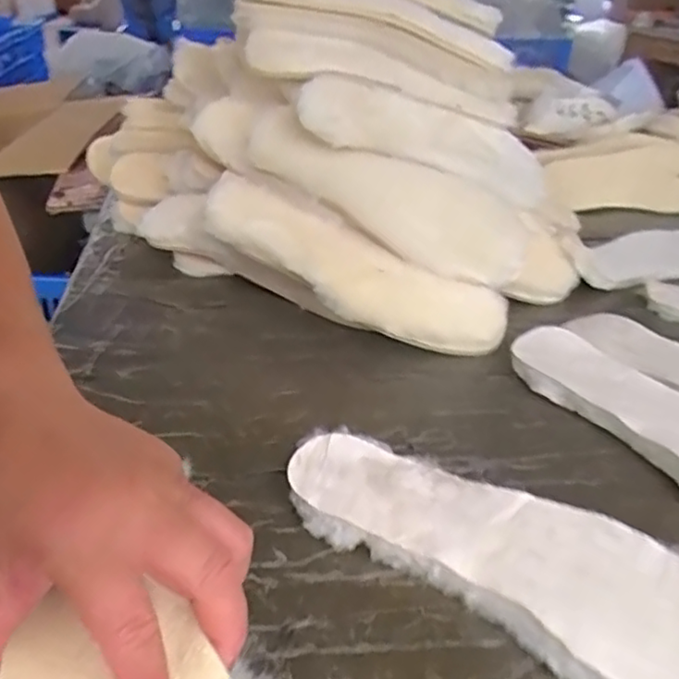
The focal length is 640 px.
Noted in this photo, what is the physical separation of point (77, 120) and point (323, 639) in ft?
6.94

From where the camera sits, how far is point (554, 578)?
12.92 inches

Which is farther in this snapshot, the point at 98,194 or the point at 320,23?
the point at 98,194

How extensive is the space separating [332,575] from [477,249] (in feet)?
1.04

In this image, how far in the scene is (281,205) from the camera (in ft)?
1.86

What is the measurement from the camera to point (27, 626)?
0.25 meters

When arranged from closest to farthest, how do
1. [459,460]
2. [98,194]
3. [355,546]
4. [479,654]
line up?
[479,654], [355,546], [459,460], [98,194]

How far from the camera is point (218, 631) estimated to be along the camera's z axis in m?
0.24

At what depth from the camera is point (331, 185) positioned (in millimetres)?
566

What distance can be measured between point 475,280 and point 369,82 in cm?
20.2

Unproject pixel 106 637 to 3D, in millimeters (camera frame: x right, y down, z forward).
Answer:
(-79, 102, 219)

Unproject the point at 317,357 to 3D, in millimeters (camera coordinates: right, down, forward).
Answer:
(-17, 14, 505)

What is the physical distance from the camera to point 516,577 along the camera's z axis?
0.33m

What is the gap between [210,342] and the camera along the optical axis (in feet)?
1.71

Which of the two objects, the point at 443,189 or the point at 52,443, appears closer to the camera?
the point at 52,443

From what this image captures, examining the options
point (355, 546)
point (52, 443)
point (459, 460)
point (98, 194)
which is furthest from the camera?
point (98, 194)

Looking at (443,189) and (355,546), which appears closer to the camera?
(355,546)

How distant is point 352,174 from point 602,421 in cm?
29.1

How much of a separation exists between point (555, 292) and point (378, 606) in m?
0.38

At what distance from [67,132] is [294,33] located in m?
1.76

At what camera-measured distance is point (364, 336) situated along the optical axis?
533 millimetres

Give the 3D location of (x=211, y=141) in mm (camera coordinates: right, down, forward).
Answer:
(-121, -186, 606)

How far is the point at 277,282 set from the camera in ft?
1.87
